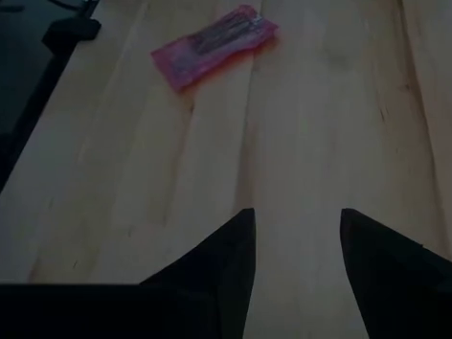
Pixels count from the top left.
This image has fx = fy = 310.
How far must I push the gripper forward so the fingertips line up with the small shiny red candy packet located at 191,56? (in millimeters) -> 211
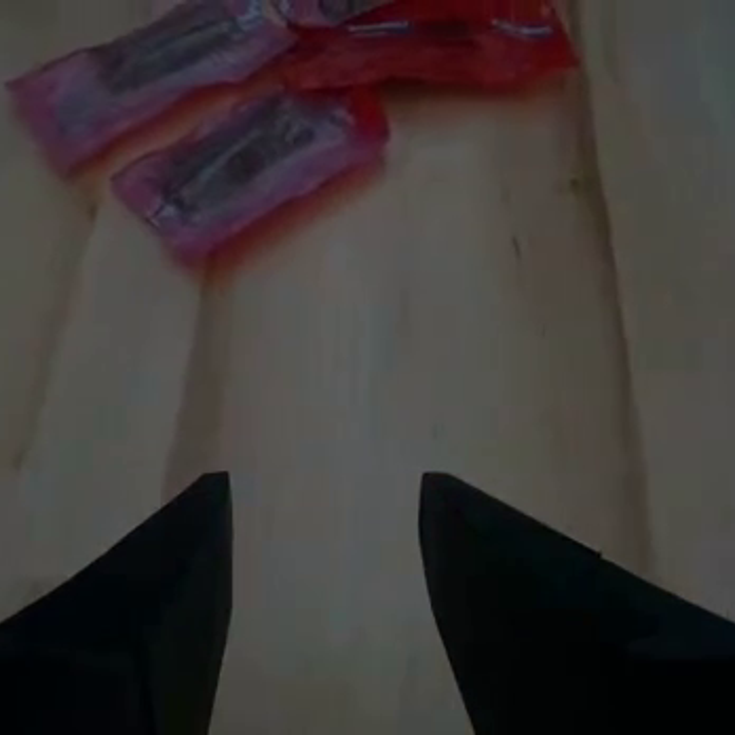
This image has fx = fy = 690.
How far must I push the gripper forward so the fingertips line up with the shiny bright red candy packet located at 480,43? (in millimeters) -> 204
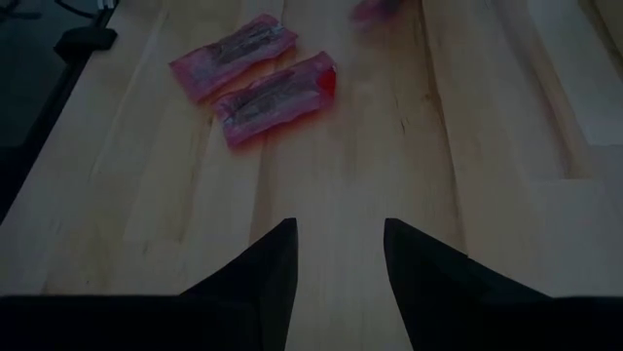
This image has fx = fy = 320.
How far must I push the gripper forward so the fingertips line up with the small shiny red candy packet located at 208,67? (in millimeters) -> 207
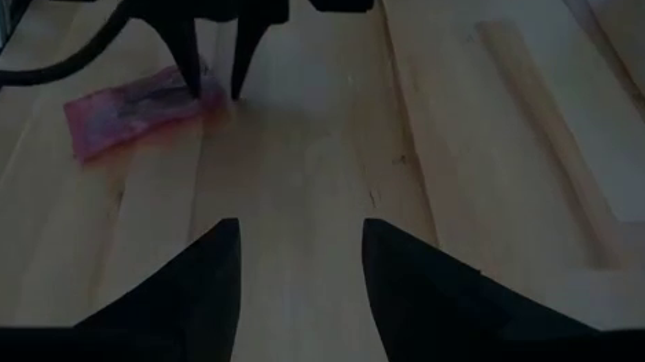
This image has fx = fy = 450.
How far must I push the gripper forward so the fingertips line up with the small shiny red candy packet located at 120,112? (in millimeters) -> 218
